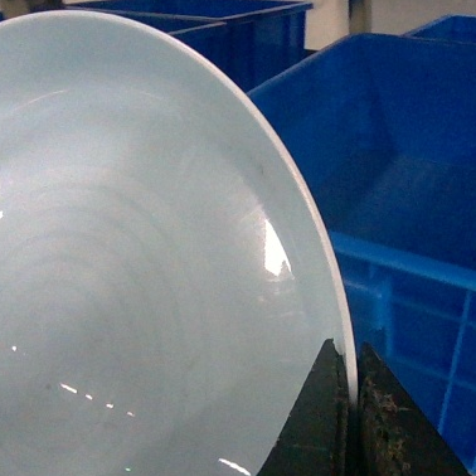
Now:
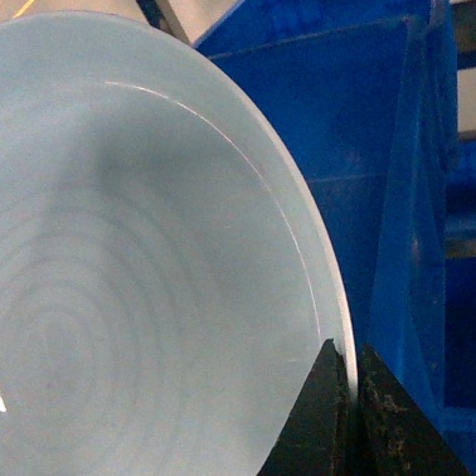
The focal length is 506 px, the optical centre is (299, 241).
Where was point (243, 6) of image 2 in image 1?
[438, 25]
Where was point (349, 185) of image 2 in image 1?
out of view
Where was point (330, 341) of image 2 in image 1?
on the gripper
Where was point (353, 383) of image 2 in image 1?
on the gripper
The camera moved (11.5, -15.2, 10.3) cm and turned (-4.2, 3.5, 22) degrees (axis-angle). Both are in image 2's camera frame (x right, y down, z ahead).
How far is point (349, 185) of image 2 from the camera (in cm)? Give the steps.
Same point in image 1: out of view, so can't triangulate
Depth by eye ~ 55.7 cm
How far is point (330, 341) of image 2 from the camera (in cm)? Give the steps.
Same point in image 1: it moves with the camera, so can't triangulate
Depth by eye ~ 9.2 cm
